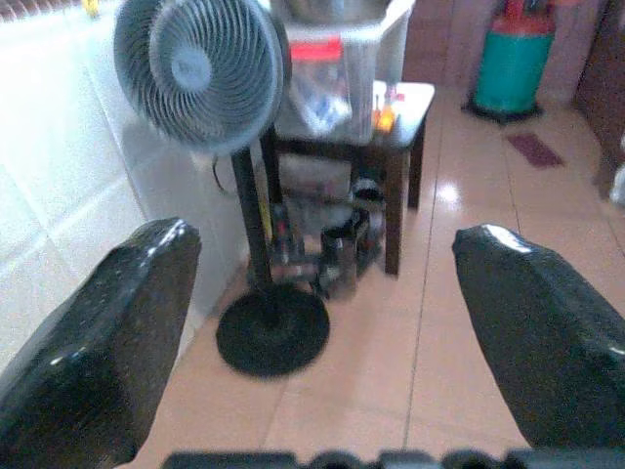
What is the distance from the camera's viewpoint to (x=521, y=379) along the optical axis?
7.6cm

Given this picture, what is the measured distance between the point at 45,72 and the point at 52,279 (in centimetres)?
30.9

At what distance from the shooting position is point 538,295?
0.07 m

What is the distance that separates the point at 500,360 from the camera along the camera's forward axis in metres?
0.08

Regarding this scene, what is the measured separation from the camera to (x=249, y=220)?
2.702 ft

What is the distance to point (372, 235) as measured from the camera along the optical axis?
3.825ft

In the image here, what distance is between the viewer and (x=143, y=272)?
0.07m

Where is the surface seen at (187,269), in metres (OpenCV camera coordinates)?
(-0.029, 0.009, 0.092)

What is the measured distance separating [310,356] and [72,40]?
76.1 centimetres

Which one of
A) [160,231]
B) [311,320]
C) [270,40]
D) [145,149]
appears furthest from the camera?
[311,320]

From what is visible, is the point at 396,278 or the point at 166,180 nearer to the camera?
the point at 166,180

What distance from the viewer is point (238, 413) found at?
2.834 ft

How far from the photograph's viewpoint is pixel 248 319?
1.02m

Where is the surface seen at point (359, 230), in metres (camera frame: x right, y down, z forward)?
(0.122, 0.004, 1.045)

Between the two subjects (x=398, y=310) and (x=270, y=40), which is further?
(x=398, y=310)

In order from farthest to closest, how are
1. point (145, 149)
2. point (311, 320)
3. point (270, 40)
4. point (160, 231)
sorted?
1. point (311, 320)
2. point (145, 149)
3. point (270, 40)
4. point (160, 231)

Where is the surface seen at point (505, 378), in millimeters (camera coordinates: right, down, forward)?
(40, 31, 82)

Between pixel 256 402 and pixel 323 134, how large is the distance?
2.047 feet

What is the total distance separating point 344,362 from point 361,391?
81mm

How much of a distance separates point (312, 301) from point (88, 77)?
2.301 feet

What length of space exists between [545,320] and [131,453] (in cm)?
7.5

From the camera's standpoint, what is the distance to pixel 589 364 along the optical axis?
0.06 metres

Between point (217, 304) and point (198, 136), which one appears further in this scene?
point (217, 304)
